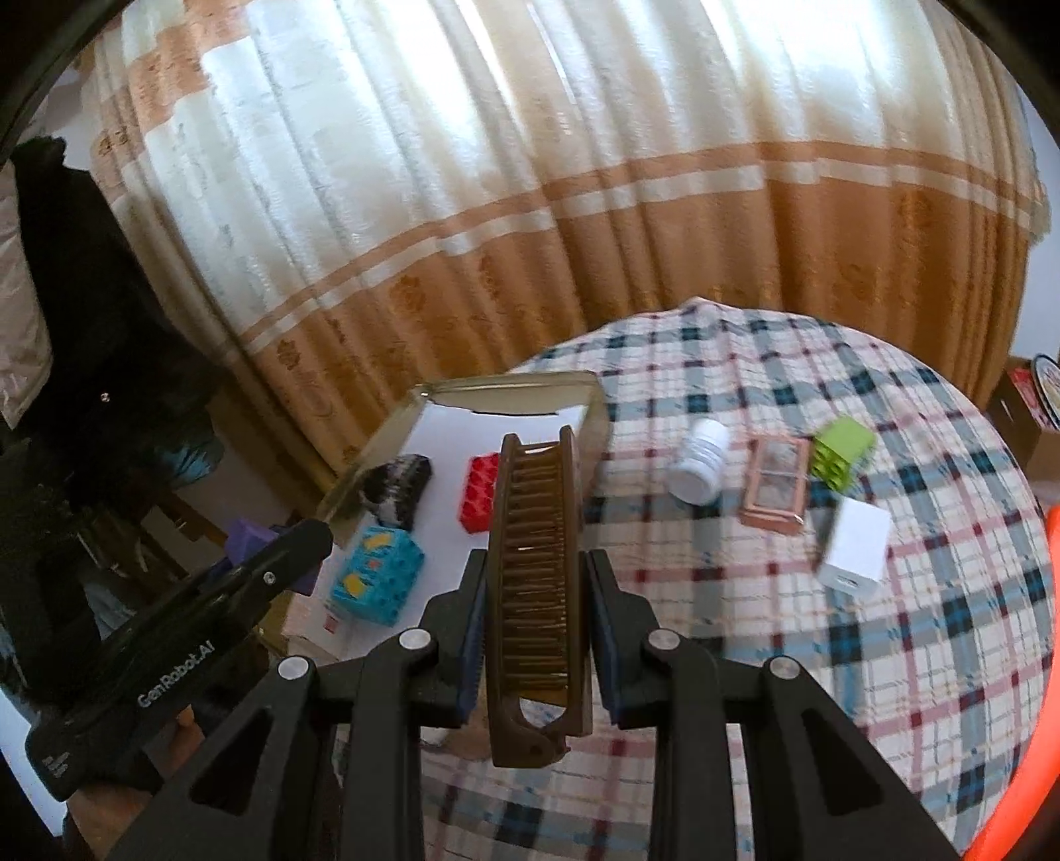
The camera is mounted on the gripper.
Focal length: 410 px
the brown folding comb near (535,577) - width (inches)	1.0
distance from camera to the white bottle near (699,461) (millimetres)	245
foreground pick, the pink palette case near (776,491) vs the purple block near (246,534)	purple block
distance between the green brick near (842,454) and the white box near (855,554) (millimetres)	70
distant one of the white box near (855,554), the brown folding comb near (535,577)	white box
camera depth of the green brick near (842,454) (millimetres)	206
